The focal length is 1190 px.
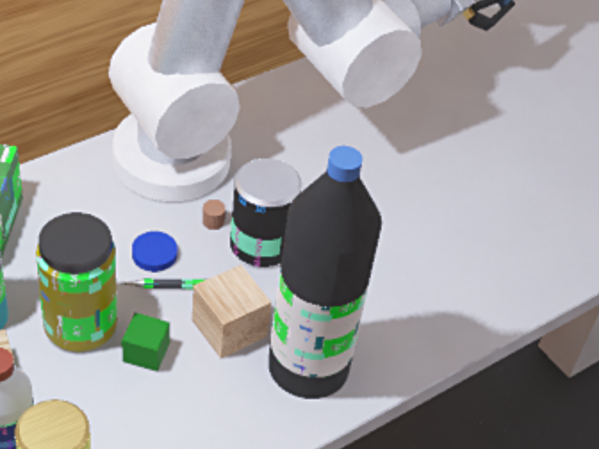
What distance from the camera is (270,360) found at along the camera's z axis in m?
1.249

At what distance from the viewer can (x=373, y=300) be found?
4.400ft

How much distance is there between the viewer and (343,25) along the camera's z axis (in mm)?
1321

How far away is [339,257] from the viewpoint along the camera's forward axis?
1.075 meters
